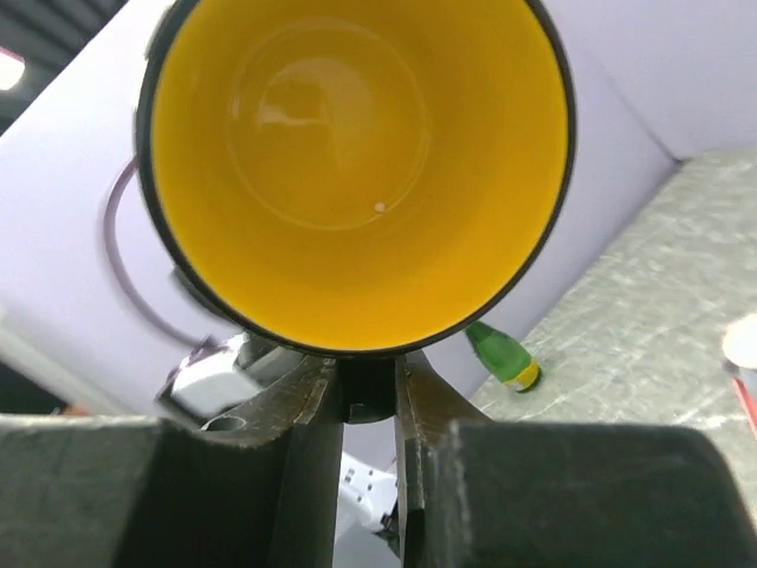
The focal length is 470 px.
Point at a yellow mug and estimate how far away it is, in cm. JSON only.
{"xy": [356, 165], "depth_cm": 15.3}
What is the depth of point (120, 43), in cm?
72.5
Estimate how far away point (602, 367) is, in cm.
68.5
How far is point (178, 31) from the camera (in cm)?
8.0
